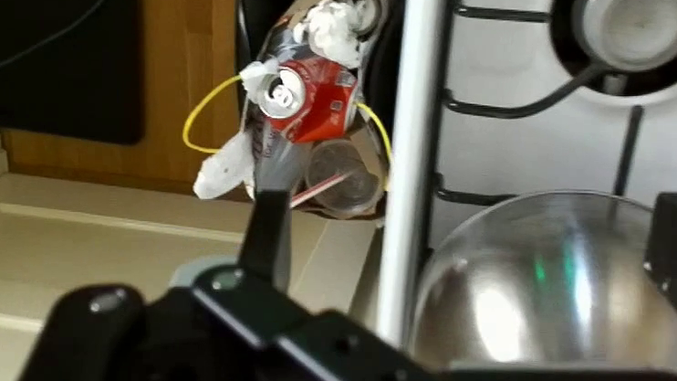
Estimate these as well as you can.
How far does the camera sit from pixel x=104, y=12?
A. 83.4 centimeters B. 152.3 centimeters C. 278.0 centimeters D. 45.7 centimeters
B. 152.3 centimeters
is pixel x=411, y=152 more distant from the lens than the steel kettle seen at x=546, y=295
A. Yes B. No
A. Yes
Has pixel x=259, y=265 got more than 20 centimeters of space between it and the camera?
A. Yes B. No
B. No
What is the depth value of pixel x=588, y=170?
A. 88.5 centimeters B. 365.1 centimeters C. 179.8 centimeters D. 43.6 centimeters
D. 43.6 centimeters
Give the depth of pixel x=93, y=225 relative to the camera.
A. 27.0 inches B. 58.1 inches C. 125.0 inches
B. 58.1 inches
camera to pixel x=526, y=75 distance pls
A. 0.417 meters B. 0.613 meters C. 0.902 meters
A. 0.417 meters
